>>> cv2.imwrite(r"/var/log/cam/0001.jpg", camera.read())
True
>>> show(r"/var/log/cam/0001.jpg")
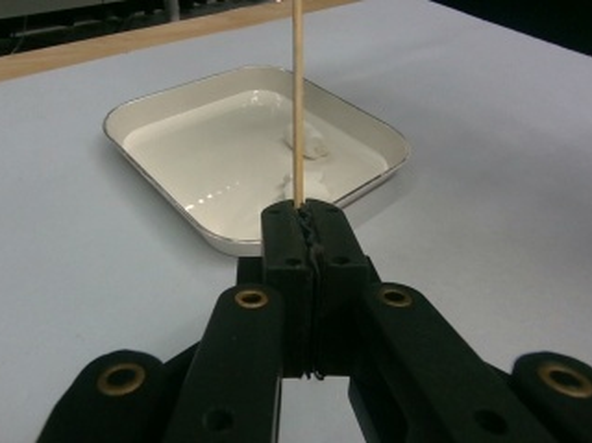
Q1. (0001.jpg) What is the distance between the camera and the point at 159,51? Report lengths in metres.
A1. Roughly 0.357 metres.

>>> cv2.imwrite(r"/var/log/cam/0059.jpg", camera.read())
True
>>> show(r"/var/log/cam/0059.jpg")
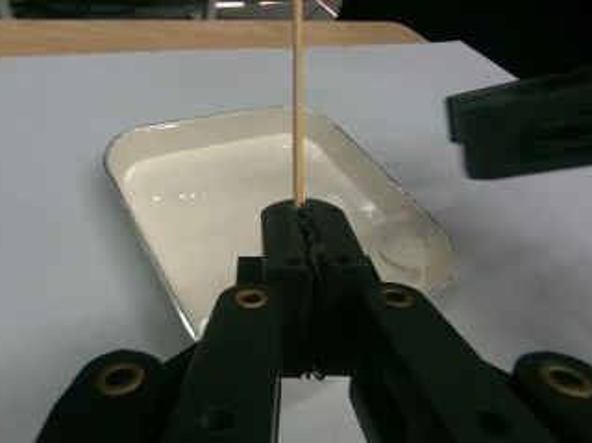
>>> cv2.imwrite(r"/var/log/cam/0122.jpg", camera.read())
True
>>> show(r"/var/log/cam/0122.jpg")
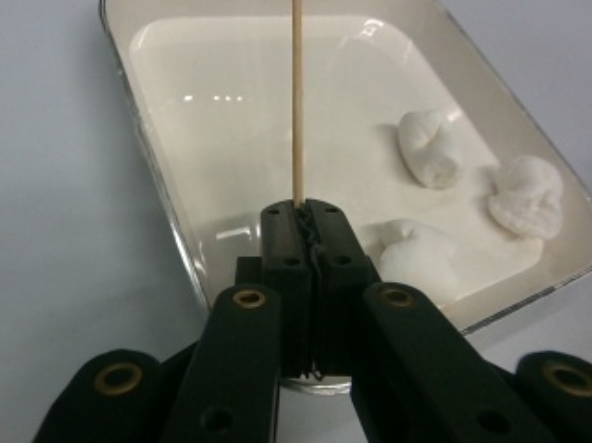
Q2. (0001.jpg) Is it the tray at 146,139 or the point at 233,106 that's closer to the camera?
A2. The tray at 146,139, I think.

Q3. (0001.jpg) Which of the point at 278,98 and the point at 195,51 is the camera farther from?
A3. The point at 195,51 is more distant.

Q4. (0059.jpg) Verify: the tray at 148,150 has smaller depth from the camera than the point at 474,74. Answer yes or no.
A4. Yes

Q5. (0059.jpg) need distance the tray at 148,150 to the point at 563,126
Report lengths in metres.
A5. Around 0.187 metres.

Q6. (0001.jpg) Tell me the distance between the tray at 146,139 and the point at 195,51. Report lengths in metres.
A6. Close to 0.150 metres.

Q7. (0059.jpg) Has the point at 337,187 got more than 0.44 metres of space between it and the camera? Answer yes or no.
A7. No

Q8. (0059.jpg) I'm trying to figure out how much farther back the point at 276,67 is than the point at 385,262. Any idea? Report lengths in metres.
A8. About 0.119 metres.

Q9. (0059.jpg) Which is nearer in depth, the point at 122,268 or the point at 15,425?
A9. Going with the point at 15,425.

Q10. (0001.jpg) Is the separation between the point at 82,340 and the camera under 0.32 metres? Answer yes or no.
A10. Yes

